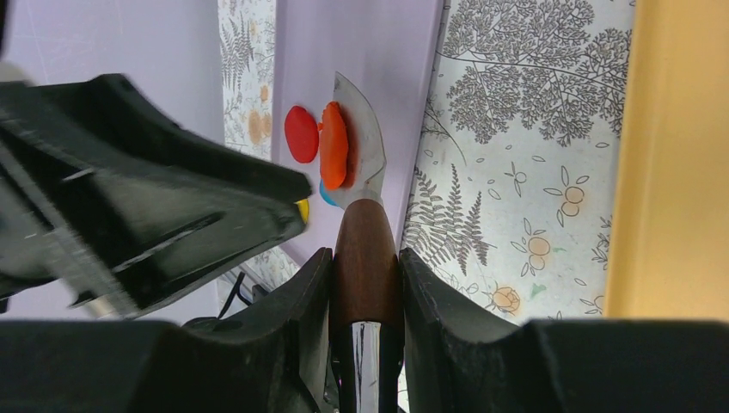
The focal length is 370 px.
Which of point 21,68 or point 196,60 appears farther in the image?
point 196,60

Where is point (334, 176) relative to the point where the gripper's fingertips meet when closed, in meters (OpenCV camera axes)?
(-0.021, -0.041, 0.097)

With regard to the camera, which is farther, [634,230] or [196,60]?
[196,60]

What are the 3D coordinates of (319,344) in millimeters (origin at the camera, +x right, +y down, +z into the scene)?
(-13, 35, 96)

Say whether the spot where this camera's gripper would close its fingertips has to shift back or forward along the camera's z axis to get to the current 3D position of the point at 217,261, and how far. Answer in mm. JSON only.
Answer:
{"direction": "forward", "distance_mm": 20}

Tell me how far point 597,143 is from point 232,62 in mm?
493

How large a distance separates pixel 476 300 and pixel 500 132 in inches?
4.53

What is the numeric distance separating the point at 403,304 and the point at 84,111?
0.168m

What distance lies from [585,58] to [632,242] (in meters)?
0.093

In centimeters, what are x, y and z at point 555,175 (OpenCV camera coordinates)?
(10.3, -1.9, 20.3)

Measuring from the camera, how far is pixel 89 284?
15.4 cm

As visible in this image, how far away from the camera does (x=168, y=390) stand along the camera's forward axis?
0.032 m

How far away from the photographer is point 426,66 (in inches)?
10.21

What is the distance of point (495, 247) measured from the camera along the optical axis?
24.0cm

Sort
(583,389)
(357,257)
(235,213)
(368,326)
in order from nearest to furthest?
(583,389) → (368,326) → (357,257) → (235,213)

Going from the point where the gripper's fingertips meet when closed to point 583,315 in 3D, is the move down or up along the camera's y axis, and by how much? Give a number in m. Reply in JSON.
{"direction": "down", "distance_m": 0.039}

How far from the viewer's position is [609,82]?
176mm

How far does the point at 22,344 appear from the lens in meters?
0.033

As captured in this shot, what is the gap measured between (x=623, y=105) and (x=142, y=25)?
0.657 metres

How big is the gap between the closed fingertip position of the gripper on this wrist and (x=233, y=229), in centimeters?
6.2

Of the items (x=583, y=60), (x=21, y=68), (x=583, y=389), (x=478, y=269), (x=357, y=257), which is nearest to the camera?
(x=583, y=389)

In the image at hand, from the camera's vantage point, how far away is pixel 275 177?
20.0 cm

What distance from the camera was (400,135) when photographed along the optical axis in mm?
290

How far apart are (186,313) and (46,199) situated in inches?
26.90

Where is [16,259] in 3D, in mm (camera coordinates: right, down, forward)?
(-155, 21, 162)

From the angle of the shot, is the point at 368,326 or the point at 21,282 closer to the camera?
the point at 368,326

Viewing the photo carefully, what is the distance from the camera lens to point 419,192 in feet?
0.934
